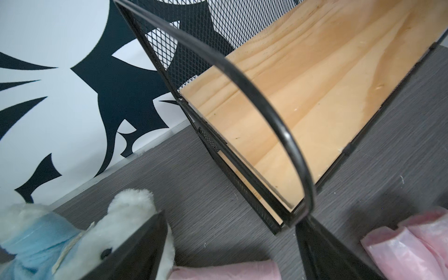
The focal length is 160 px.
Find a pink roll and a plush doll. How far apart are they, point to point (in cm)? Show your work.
Pink roll: pixel (257, 270), depth: about 18.7 cm
Plush doll: pixel (56, 251), depth: about 18.1 cm
Gap in the image plane: about 23.5 cm
Depth gap = 18.7 - 18.1 = 0.6 cm
Straight-line distance = sqrt(gap in the image plane^2 + depth gap^2) = sqrt(23.5^2 + 0.6^2) = 23.5 cm
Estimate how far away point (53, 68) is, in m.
0.21
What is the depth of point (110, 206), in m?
0.21
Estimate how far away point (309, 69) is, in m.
0.16
